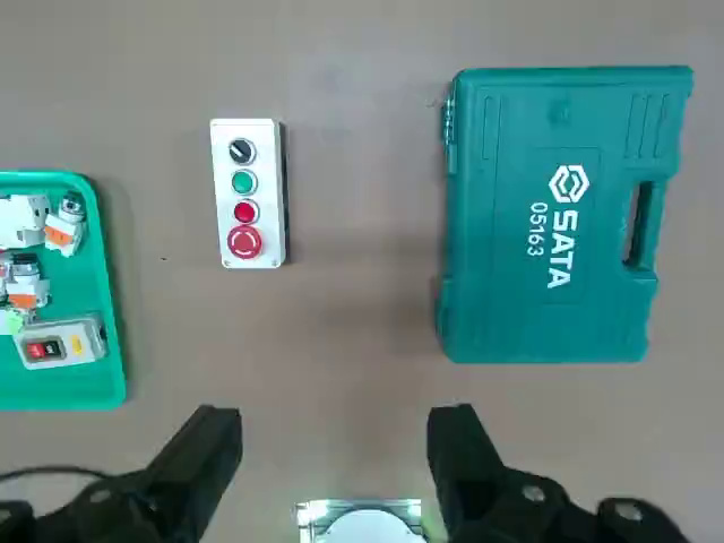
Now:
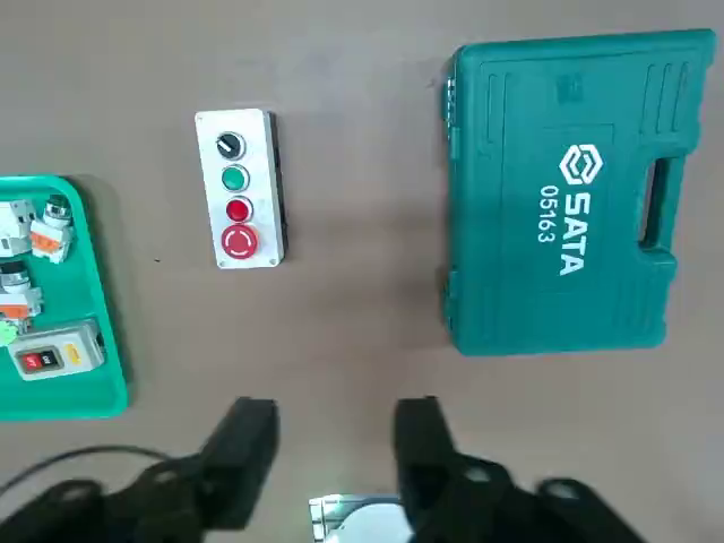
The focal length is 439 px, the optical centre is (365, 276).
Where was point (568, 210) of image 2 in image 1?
[556, 227]
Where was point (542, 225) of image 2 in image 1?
[532, 239]
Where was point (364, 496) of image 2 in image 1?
[351, 501]
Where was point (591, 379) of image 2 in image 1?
[577, 393]
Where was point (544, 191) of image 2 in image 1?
[534, 207]
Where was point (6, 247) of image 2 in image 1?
[20, 238]
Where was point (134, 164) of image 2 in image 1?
[148, 166]
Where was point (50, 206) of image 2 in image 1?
[66, 201]
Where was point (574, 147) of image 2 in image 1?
[562, 167]
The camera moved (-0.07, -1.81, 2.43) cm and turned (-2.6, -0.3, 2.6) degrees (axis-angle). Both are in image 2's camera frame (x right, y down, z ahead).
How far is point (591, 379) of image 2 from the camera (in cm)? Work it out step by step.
In image 1: (577, 393)
Lens distortion: small
With the camera's turn undone = (577, 393) rotated by (2.6, 0.3, -2.6) degrees = (582, 363)
Shift in y = 363 - 379 = -16 px
Pixels from centre = 363 - 276 = 87 px
Depth = (focal length * move down - pixels from centre * move ahead) / shift = (439 * (-1.81) - 87 * 2.43) / (-16) = (-794.59 - 211.41) / (-16) = -1006 / (-16) = 62.9 cm
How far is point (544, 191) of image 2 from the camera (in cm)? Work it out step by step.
In image 1: (534, 207)
Lens distortion: small
With the camera's turn undone = (534, 207) rotated by (2.6, 0.3, -2.6) degrees = (534, 179)
Shift in y = 179 - 191 = -12 px
Pixels from centre = 179 - 276 = -97 px
Depth = (focal length * move down - pixels from centre * move ahead) / shift = (439 * (-1.81) - (-97) * 2.43) / (-12) = (-794.59 - (-235.71)) / (-12) = -558.88 / (-12) = 46.6 cm
